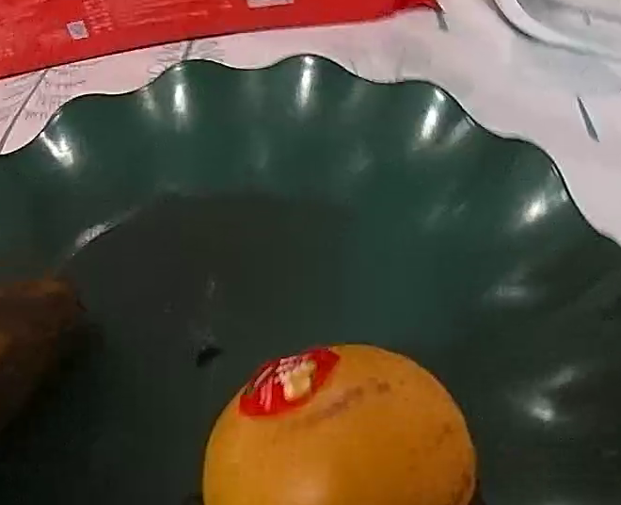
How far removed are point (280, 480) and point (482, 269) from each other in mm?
105

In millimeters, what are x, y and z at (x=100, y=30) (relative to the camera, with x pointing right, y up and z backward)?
(-110, 121, -275)

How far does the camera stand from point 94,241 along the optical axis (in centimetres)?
19.0

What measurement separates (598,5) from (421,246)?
0.19m

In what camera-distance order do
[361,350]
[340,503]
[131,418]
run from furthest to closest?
[131,418], [361,350], [340,503]

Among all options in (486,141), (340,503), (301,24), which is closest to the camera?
(340,503)

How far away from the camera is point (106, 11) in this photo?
0.27 metres

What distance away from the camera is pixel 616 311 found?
140 mm

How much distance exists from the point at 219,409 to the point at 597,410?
98 mm

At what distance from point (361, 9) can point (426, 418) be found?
0.813 ft

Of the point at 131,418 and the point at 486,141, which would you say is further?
the point at 486,141

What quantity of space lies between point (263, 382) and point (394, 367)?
0.02m

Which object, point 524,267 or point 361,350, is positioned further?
point 524,267

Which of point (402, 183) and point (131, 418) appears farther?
point (402, 183)

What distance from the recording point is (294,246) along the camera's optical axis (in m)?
0.18

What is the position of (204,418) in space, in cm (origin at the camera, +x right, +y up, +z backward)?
(-2.9, -4.4, -14.7)

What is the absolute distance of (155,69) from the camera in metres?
0.28

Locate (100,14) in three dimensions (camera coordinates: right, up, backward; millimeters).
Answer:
(-107, 126, -266)

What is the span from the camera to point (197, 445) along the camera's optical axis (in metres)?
0.14

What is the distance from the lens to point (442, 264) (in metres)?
0.17

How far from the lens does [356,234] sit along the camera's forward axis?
0.600 feet

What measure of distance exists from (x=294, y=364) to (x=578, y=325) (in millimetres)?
86

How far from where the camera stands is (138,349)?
6.39 inches
